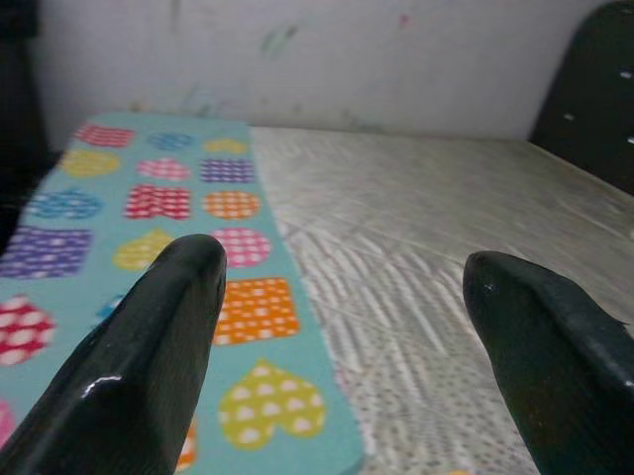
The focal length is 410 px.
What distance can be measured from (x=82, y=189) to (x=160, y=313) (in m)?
0.908

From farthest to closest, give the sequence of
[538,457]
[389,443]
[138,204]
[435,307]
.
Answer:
[138,204] > [435,307] > [389,443] > [538,457]

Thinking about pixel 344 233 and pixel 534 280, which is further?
pixel 344 233

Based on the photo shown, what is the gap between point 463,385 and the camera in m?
0.563

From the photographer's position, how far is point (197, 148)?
1.102 metres

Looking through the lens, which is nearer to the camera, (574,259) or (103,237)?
(103,237)

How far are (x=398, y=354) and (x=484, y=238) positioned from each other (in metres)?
0.462

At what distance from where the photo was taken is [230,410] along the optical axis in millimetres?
480

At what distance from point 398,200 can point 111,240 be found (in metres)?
0.669

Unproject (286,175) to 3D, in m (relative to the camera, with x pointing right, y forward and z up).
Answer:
(-0.092, 1.068, 0.159)

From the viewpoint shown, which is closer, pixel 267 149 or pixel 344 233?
pixel 344 233

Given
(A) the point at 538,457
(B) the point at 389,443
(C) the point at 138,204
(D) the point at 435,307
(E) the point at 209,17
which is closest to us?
(A) the point at 538,457

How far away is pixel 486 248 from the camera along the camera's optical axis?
2.944ft

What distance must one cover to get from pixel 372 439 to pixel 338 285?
0.283m

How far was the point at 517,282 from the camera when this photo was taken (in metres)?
0.079

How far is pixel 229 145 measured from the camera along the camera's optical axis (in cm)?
116.4

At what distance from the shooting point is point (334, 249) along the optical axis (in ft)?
2.637

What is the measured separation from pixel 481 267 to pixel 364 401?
0.474m

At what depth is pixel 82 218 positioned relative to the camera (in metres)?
0.759

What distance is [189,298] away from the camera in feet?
0.246

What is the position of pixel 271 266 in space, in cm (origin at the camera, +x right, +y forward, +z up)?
(-8.9, 72.7, -5.6)

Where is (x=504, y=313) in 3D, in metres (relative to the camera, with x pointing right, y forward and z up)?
(0.038, 0.083, -0.016)

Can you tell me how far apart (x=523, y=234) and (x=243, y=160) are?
0.746 m
